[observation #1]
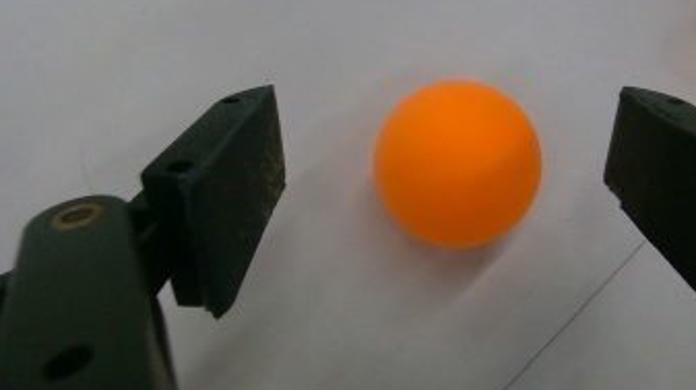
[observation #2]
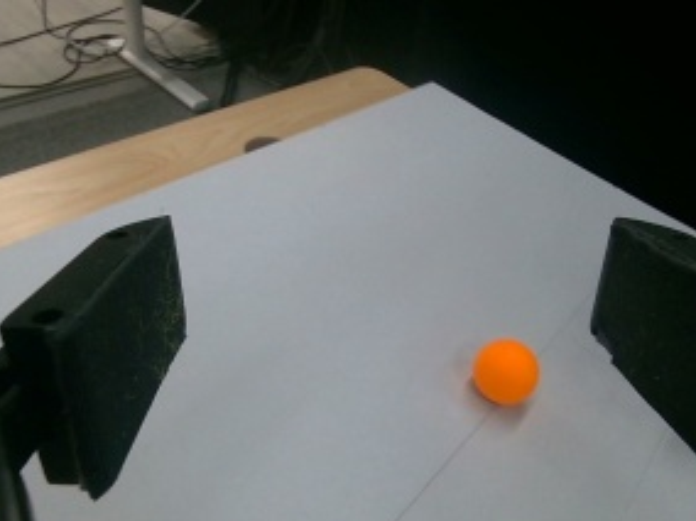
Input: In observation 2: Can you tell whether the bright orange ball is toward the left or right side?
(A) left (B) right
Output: (B)
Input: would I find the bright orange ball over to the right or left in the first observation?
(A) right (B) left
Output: (A)
